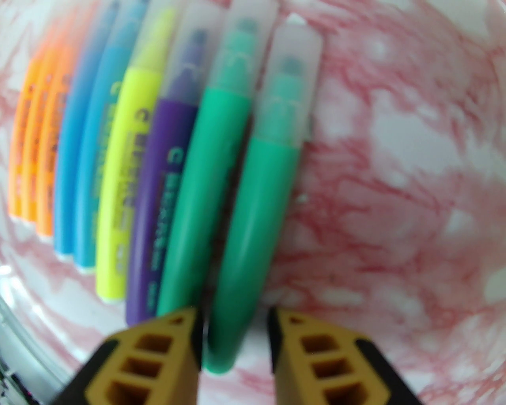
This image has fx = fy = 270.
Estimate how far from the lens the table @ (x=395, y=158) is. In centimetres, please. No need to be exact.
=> 7
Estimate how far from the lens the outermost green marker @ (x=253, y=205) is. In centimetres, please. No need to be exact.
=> 7
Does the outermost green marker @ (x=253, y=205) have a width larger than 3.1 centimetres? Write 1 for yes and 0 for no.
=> 0
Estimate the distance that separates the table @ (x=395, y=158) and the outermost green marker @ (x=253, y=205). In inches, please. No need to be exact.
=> 2
